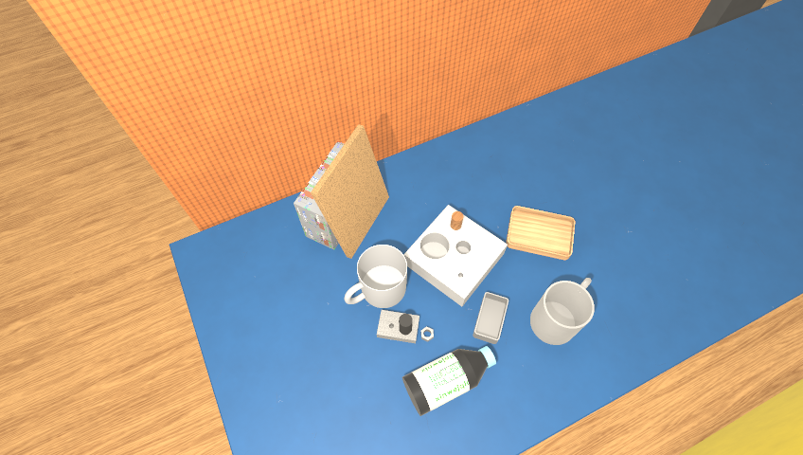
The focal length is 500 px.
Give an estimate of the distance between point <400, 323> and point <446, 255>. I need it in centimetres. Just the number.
14.7
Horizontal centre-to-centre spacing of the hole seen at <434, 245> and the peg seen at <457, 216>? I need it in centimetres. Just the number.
5.4
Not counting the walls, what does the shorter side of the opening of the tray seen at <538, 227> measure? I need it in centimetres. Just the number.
7.6
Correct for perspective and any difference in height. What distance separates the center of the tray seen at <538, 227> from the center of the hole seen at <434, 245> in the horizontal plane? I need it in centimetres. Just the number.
19.4
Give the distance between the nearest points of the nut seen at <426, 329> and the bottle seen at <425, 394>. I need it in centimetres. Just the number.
4.0
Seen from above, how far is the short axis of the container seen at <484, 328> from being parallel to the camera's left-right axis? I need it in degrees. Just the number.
19
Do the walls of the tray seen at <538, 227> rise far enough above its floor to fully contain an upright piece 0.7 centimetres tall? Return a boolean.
true
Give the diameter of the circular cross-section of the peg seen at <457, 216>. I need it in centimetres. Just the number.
1.9
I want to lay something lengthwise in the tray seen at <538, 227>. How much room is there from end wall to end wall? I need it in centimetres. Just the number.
10.8
